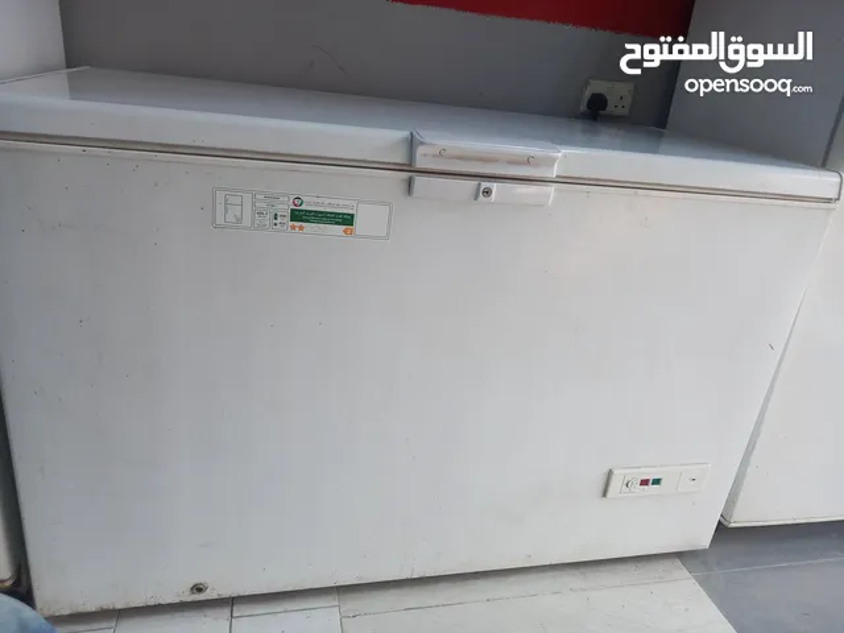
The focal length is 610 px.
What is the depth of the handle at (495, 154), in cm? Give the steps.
Edges: (411, 147), (559, 160)
Real span ~ 21.9 cm
Span in the image = sqrt((559 - 411)**2 + (160 - 147)**2) = 149 px
Distance from the camera = focal length * real span / span in the image = 610 * 21.9 / 149 = 89.7 cm
